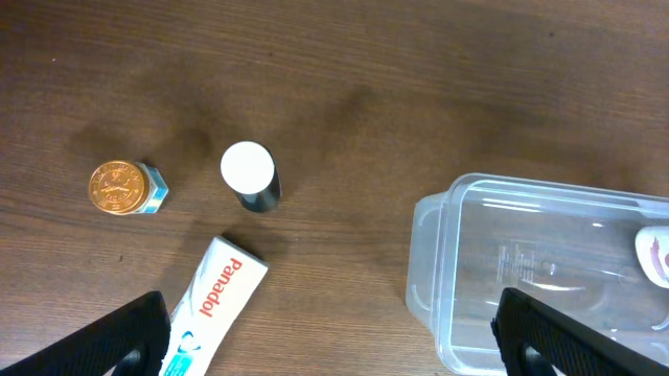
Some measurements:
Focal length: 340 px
<question>Please report the distance between the fingertips and the white Panadol box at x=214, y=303. Use cm.</question>
<answer>20.0</answer>
<question>Along the approach vector, what's the offset from the TCP to the gold-topped tin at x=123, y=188 (cm)?</question>
<answer>14.7</answer>
<question>Could you estimate how far the white cap is from the fingertips of the gripper (cm)?</question>
<answer>12.1</answer>
<question>How far do I need to slide sideways to line up with the gold-topped tin (cm)?</question>
<answer>15.2 left</answer>
